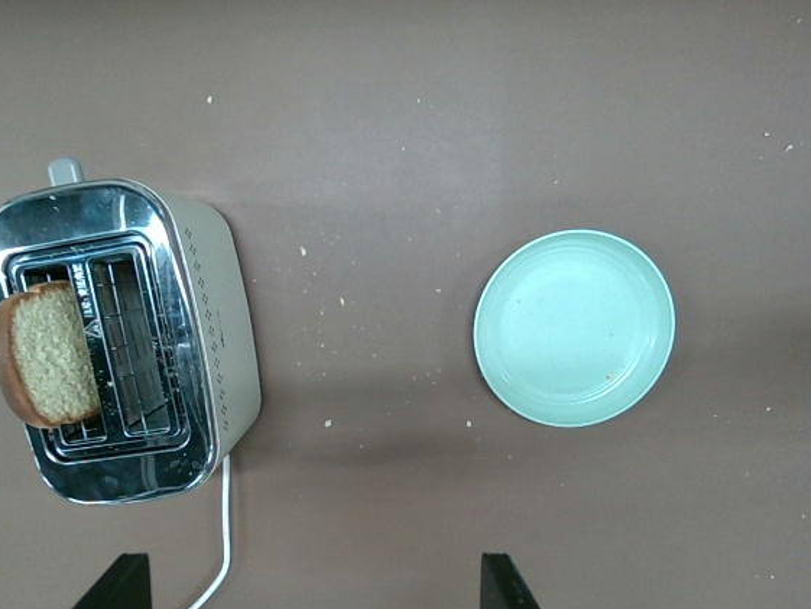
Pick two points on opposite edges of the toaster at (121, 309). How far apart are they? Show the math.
True size ≈ 24.2 cm
Edges: (91, 181), (165, 495)
Apparent size = sqrt((165 - 91)^2 + (495 - 181)^2) = 323 px
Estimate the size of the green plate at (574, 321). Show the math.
True size ≈ 19.7 cm
Edges: (474, 328), (674, 328)
Apparent size = 674 - 474 = 200 px
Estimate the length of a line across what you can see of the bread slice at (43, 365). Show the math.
True size ≈ 9.8 cm
Edges: (26, 293), (57, 425)
Apparent size = sqrt((57 - 26)^2 + (425 - 293)^2) = 136 px
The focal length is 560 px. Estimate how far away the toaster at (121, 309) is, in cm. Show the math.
Depth = focal length * true size / apparent size = 560 * 24.2 / 323 = 42.0 cm
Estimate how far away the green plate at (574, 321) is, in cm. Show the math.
Depth = focal length * true size / apparent size = 560 * 19.7 / 200 = 55.2 cm
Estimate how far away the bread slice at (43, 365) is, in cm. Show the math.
Depth = focal length * true size / apparent size = 560 * 9.8 / 136 = 40.4 cm
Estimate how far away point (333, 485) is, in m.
0.622
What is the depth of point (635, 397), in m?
0.571
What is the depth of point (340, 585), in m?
0.642
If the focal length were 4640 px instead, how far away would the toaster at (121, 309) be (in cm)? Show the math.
Depth = focal length * true size / apparent size = 4640 * 24.2 / 323 = 347.6 cm
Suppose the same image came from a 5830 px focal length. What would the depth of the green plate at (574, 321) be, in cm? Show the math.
Depth = focal length * true size / apparent size = 5830 * 19.7 / 200 = 574.3 cm
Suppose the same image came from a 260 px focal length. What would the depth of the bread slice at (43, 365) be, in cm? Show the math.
Depth = focal length * true size / apparent size = 260 * 9.8 / 136 = 18.7 cm
